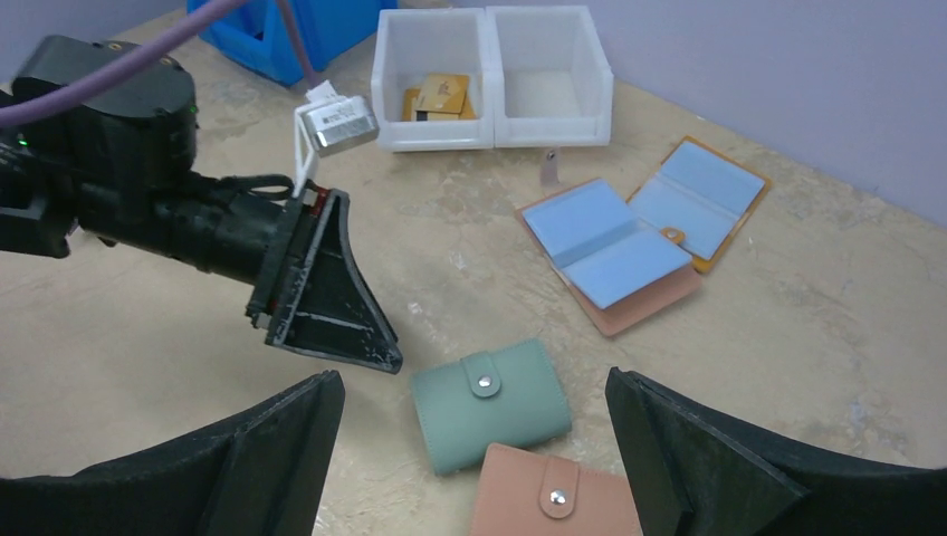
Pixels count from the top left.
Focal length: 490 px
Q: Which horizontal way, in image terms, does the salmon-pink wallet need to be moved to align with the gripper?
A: left
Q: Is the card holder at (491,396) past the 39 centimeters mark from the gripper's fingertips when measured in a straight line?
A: nope
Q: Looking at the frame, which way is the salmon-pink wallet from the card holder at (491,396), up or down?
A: down
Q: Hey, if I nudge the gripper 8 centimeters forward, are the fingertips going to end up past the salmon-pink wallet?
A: yep
